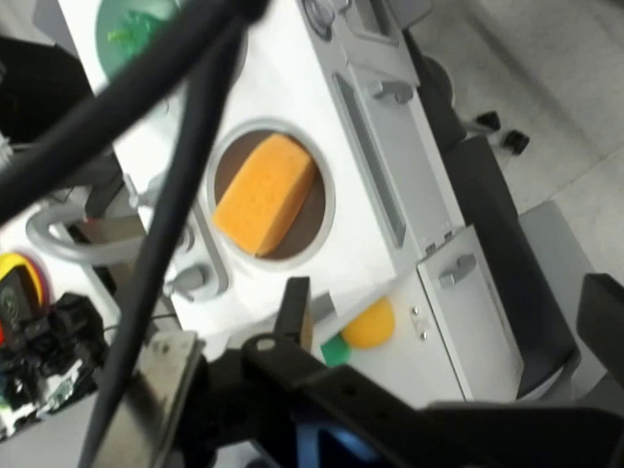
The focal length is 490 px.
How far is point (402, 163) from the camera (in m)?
0.60
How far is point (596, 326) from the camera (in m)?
0.15
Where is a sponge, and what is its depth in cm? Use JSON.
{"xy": [261, 201], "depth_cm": 48.8}
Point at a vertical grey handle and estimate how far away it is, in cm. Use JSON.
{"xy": [456, 274], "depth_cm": 61.4}
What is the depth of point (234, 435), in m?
0.12
